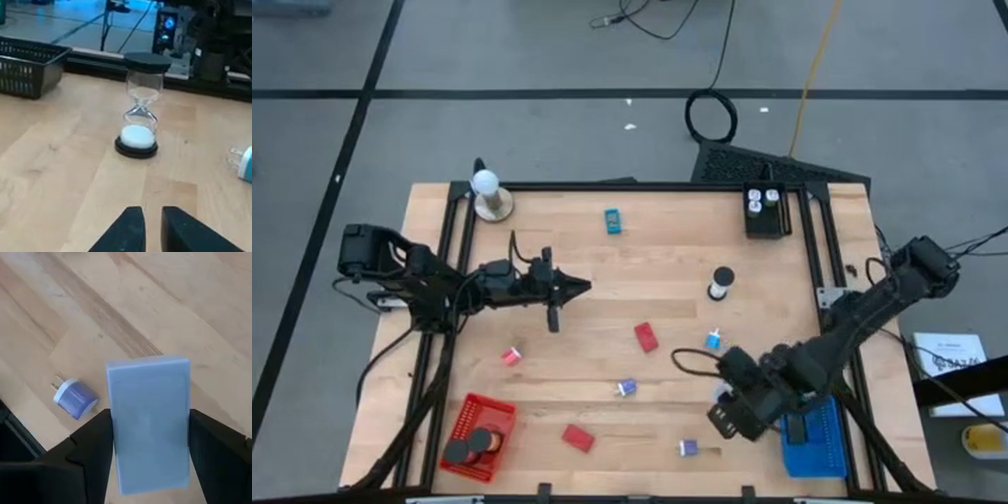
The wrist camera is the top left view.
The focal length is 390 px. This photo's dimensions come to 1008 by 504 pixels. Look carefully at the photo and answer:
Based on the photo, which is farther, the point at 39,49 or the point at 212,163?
the point at 39,49

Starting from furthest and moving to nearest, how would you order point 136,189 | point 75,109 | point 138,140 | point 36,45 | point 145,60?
point 36,45, point 75,109, point 138,140, point 145,60, point 136,189

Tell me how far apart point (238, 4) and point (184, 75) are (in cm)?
13.6

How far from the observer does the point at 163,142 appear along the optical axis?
0.44 metres

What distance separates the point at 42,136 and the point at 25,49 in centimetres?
22.8

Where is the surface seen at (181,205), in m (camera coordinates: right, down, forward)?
(0.047, 0.068, 0.332)

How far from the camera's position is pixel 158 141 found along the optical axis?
44.4 centimetres

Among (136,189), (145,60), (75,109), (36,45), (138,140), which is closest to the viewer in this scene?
(136,189)

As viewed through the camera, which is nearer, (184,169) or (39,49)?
(184,169)

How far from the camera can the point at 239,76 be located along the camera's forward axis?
2.175 feet

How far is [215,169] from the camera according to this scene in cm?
40.1

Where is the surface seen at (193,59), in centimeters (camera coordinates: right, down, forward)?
(10.8, -10.6, 64.0)

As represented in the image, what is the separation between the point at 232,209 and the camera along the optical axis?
336mm

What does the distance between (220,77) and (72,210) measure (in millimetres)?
401

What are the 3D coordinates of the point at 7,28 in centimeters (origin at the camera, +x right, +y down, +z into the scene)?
(-130.7, -107.4, 433.5)

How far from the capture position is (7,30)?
427.8 centimetres

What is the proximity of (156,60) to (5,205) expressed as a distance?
0.20m

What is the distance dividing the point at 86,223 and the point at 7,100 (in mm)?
267

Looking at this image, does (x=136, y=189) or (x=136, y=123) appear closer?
(x=136, y=189)

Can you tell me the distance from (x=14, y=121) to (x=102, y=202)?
0.18 meters

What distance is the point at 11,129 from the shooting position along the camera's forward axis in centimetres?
42.7

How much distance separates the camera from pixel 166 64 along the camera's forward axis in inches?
14.92

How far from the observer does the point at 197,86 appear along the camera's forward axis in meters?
0.62
